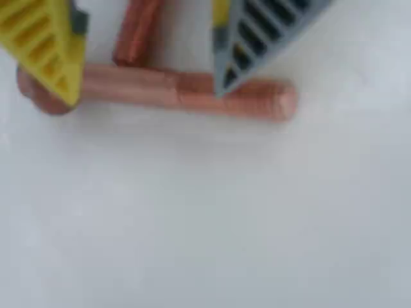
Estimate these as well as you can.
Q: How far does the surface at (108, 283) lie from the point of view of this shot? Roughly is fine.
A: 14 centimeters
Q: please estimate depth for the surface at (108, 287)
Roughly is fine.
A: 14 centimeters
